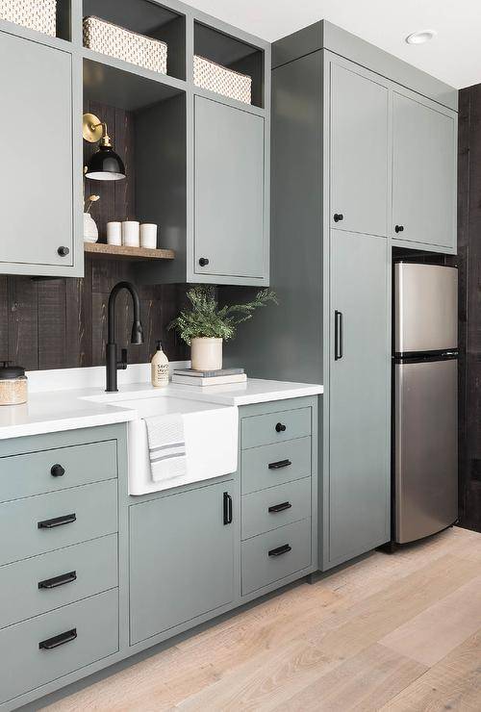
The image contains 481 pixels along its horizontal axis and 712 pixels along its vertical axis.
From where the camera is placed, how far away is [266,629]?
2.42 m

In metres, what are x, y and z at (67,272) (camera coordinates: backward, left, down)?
(-2.23, 0.62, -0.30)

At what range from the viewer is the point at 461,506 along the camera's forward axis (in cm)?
359

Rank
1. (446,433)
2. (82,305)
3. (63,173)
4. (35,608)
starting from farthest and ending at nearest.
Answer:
(446,433) → (82,305) → (63,173) → (35,608)

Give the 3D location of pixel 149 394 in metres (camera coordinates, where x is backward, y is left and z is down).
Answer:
(-2.69, 0.39, 0.17)

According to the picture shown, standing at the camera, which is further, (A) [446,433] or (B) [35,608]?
(A) [446,433]

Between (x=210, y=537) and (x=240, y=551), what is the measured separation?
206mm

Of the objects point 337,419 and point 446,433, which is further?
point 446,433

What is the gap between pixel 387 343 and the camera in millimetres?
3074

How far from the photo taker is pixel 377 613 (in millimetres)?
2562

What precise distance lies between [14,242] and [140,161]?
3.16 ft

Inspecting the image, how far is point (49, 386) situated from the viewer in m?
2.57

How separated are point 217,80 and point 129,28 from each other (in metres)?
0.43

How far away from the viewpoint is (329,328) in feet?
9.09

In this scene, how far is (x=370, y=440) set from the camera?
119 inches

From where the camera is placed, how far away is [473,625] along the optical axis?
2473mm

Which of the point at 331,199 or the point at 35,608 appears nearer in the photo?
the point at 35,608

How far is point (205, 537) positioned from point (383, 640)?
0.79 meters

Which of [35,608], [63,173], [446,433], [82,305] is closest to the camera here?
[35,608]

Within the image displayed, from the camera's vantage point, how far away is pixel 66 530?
190cm

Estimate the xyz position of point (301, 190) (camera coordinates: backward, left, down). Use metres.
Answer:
(-2.80, -0.28, -0.75)

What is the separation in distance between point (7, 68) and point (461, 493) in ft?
10.2

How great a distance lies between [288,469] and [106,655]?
3.37 ft
